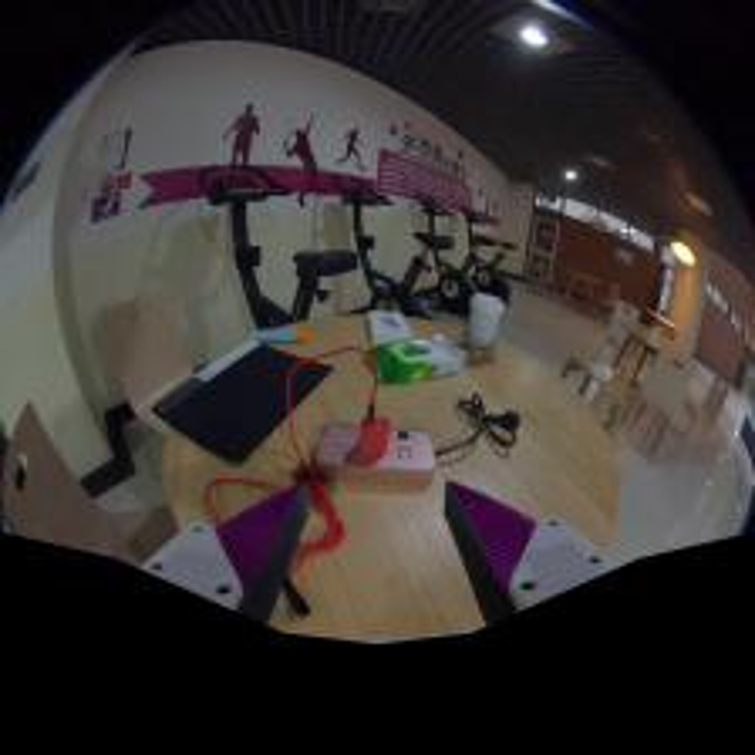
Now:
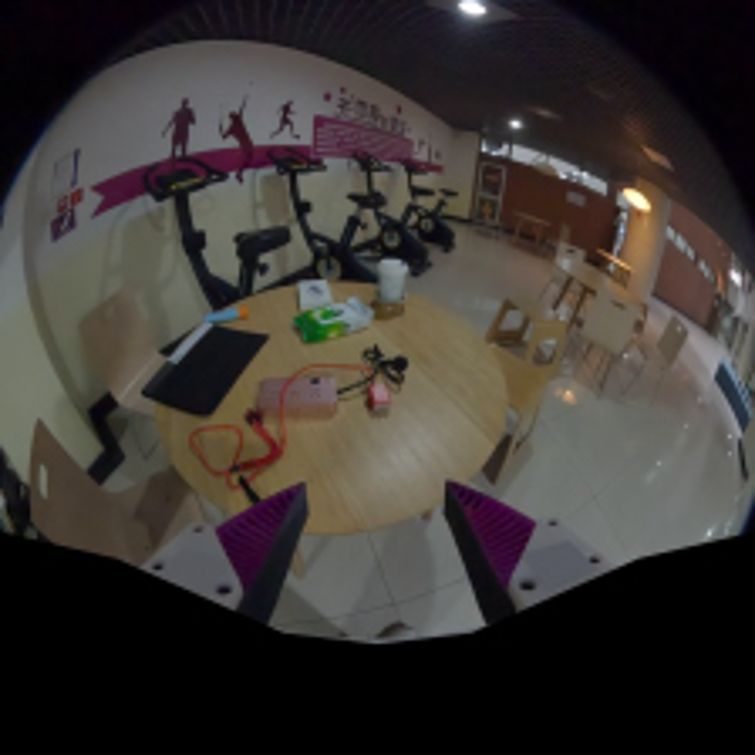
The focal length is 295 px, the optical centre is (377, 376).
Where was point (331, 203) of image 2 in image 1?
[393, 244]
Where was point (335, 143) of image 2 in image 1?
[399, 181]
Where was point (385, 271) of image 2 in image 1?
[478, 306]
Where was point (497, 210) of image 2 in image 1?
[550, 268]
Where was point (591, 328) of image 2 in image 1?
[651, 389]
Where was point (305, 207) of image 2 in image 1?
[367, 241]
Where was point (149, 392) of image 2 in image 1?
[163, 412]
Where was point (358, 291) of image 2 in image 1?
[441, 330]
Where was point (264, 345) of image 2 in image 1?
[326, 378]
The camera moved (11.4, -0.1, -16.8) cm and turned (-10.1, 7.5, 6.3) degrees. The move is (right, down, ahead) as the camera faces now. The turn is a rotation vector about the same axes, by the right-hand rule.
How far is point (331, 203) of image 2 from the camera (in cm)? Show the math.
Match in image 1: (393, 244)
Lens distortion: too large to triangulate
Estimated depth ≈ 292.5 cm
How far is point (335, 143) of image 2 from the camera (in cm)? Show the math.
Match in image 1: (399, 181)
Lens distortion: too large to triangulate
Estimated depth ≈ 246.4 cm
